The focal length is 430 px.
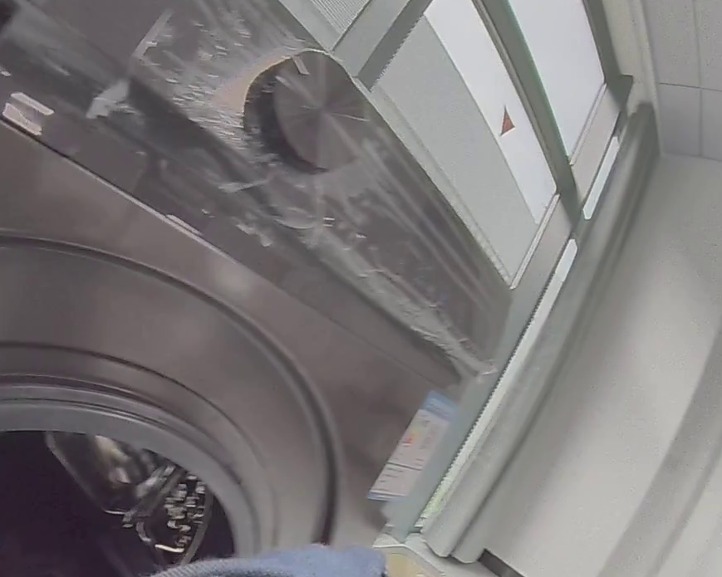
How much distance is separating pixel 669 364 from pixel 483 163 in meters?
1.47

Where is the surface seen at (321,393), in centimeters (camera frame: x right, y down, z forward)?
(-2.6, 7.0, 28.1)

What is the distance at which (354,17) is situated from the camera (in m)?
1.11

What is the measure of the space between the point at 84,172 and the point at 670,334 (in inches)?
102.48

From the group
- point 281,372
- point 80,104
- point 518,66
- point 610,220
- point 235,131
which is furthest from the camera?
point 610,220

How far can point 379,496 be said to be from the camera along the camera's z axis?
36.7 cm

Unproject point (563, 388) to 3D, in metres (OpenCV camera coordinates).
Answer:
(1.111, 0.527, 2.207)

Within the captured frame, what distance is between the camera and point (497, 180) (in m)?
1.78

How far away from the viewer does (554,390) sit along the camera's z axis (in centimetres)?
222.4

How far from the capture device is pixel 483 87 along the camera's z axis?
5.067 ft

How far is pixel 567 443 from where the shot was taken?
209.2cm

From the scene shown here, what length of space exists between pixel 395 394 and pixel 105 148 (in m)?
0.26

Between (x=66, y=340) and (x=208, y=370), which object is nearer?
(x=66, y=340)

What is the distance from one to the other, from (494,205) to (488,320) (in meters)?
1.56

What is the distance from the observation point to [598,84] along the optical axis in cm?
224.2

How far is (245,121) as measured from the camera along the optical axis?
190mm

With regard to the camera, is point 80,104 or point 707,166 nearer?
point 80,104

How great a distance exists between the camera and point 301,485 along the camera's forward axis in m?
0.30

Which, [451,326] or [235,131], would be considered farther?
[451,326]

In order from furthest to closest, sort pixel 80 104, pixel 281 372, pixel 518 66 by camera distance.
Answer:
pixel 518 66 > pixel 281 372 > pixel 80 104

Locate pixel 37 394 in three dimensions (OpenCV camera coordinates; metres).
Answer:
(-0.146, 0.046, 0.161)

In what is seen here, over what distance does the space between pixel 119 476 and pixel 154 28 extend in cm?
54.6

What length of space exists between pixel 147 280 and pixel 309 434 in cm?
15.9
